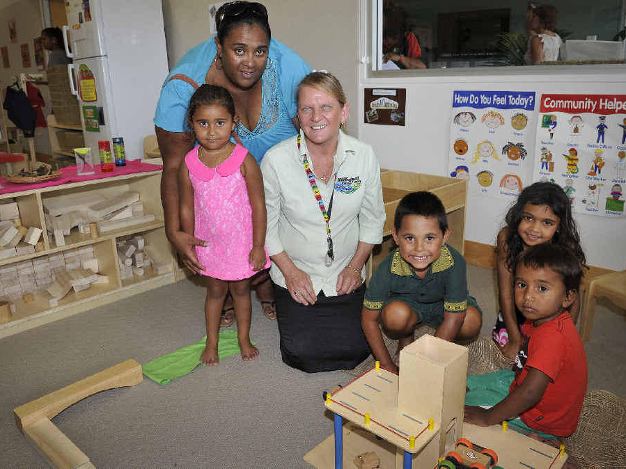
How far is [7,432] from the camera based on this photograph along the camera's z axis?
6.50ft

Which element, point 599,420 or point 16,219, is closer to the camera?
point 599,420

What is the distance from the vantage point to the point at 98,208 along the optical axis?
3.15m

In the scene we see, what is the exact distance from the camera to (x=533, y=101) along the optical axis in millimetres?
3109

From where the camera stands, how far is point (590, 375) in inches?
87.1

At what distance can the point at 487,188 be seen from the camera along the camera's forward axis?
3.43 m

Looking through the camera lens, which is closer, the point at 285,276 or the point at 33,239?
the point at 285,276

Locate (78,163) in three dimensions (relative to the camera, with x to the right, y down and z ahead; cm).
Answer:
(-137, -42, 297)

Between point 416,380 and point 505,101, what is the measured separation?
239 centimetres

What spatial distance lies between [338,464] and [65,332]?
71.9 inches

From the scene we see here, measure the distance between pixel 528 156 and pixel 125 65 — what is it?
3511mm

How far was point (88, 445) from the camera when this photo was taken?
1.89m

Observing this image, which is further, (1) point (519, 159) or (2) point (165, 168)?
(1) point (519, 159)

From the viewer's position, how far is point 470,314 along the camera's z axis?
2165 mm

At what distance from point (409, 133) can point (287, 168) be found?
5.70 ft

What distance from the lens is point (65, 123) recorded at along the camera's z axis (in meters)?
5.60

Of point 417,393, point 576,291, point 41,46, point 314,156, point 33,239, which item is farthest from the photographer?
point 41,46

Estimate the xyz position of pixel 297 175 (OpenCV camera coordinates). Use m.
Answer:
(-0.07, -0.26, 2.24)

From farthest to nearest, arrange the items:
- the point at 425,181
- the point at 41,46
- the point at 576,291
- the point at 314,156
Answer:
1. the point at 41,46
2. the point at 425,181
3. the point at 314,156
4. the point at 576,291

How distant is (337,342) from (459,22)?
246cm

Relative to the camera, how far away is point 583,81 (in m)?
2.90

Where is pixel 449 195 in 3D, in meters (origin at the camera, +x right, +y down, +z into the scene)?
(0.86, -0.24, 3.20)

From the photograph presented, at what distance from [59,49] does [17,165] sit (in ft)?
4.72
